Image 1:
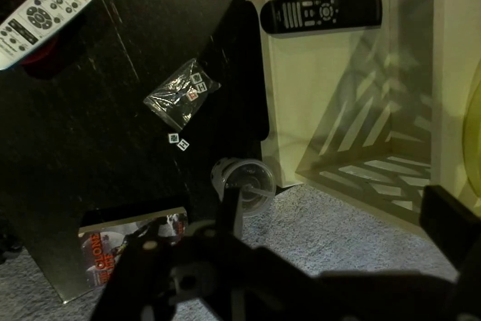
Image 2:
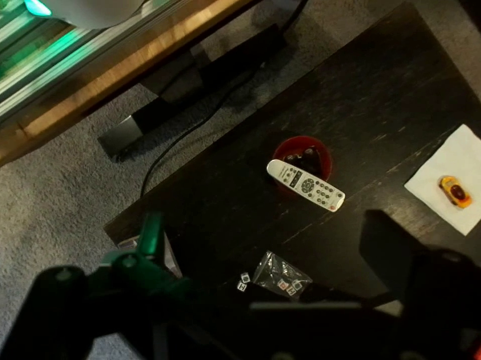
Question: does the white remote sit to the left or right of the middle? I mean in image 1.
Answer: left

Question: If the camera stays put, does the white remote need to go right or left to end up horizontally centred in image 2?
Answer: left

